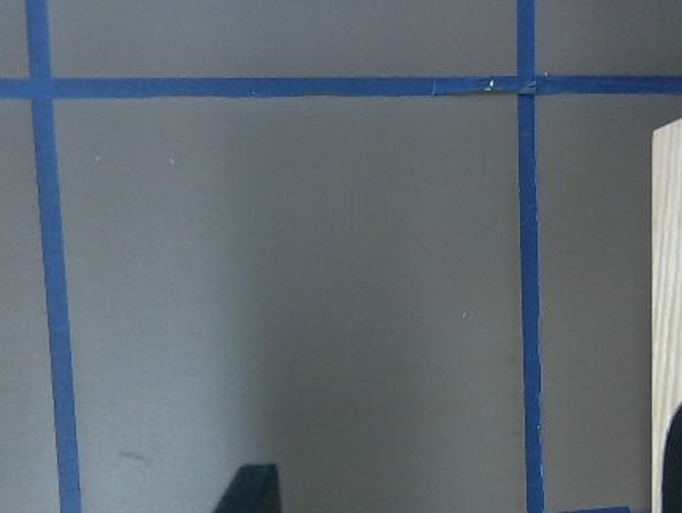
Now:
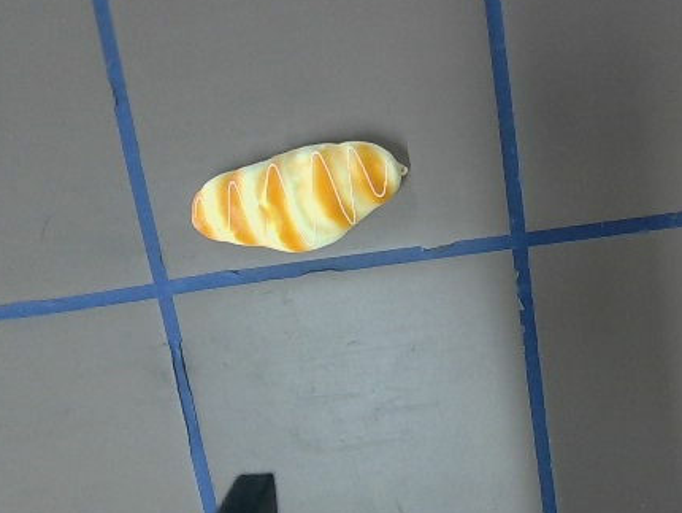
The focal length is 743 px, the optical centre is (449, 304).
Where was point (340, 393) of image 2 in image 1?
out of view
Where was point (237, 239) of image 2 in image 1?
out of view
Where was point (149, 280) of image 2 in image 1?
out of view
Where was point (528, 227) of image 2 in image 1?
out of view
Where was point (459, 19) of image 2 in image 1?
[10, 292]
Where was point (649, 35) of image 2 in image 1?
[250, 331]
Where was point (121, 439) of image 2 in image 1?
out of view
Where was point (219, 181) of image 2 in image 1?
out of view
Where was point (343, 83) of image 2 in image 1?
out of view
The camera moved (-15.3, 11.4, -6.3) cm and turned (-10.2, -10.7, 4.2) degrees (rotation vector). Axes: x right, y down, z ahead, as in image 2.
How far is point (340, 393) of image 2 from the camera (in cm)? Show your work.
Same point in image 1: out of view, so can't triangulate
Depth by eye ≈ 51.4 cm
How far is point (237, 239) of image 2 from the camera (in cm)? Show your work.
Same point in image 1: out of view, so can't triangulate
Depth by eye ≈ 46.4 cm
